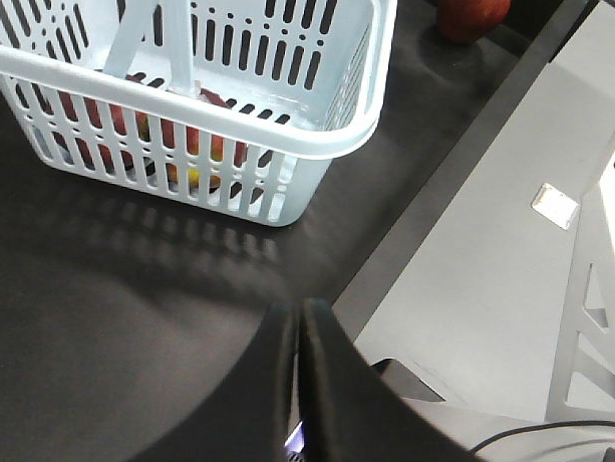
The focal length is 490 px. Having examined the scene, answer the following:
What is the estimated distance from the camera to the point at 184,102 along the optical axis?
265mm

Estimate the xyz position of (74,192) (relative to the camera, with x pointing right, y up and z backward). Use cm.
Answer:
(-18.5, 3.1, -39.3)

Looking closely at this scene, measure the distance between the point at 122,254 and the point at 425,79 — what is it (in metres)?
0.372

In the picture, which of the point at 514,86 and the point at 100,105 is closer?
the point at 100,105

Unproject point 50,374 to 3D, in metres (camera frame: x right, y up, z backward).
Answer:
(-0.167, -0.093, -0.327)

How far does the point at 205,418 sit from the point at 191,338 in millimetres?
299

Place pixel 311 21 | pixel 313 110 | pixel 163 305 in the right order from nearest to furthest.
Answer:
pixel 163 305 → pixel 311 21 → pixel 313 110

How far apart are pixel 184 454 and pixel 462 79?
57.1 centimetres

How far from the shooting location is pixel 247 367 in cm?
8.6

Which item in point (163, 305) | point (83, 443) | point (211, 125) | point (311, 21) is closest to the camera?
point (211, 125)

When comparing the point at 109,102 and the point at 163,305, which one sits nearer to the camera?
the point at 109,102

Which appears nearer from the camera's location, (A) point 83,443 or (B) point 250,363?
(B) point 250,363

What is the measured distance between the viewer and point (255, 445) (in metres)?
0.064

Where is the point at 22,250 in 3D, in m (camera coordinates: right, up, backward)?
(-0.208, -0.014, -0.363)

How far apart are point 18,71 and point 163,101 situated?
8.2 cm

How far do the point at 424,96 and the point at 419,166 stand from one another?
0.325 ft

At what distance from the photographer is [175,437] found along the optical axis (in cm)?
6.6

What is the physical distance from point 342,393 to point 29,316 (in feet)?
1.081

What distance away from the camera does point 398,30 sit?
58.6 centimetres

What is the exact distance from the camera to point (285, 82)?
46.6cm

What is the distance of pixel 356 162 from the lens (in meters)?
0.470

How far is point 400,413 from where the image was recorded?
0.239 ft

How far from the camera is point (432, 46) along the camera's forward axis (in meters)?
0.583
